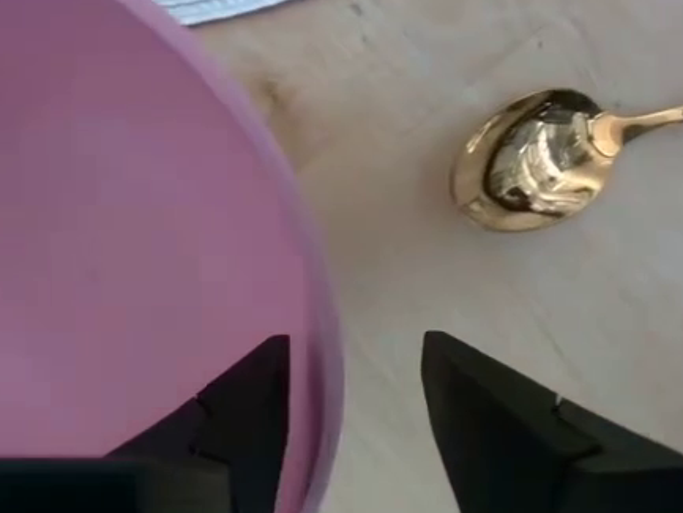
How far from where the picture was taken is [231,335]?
14.7 centimetres

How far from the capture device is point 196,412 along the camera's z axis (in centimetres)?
6.7

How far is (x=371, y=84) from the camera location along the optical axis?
146mm

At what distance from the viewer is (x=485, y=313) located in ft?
0.529

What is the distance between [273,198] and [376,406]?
0.077 m

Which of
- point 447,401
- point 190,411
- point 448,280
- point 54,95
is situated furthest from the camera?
point 448,280

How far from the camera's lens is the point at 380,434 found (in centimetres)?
17.0

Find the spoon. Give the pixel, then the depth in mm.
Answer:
(540, 149), 144 mm

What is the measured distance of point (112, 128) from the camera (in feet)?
0.451

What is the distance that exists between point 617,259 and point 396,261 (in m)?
0.066

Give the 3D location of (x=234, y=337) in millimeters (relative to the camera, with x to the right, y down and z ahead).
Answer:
(-32, 24, 147)

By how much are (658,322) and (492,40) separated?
9.9 centimetres

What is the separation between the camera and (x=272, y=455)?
0.079 m

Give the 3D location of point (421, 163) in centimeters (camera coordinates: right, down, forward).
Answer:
(2.3, -2.7, 15.1)

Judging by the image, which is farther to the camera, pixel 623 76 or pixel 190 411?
pixel 623 76

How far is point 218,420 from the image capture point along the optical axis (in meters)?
0.064

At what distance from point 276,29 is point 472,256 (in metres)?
0.087
